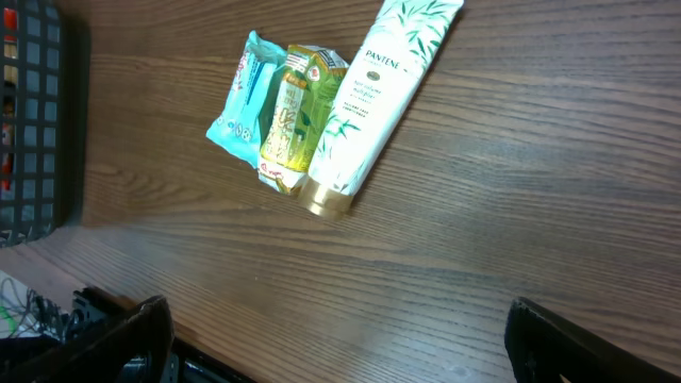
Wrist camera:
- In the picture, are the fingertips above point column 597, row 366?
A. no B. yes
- B
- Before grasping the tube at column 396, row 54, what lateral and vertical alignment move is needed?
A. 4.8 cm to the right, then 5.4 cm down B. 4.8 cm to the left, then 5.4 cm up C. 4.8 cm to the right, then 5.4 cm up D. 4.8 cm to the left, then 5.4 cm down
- C
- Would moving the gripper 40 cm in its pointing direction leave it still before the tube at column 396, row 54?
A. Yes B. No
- B
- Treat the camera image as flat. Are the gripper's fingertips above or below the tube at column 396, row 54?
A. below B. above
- A
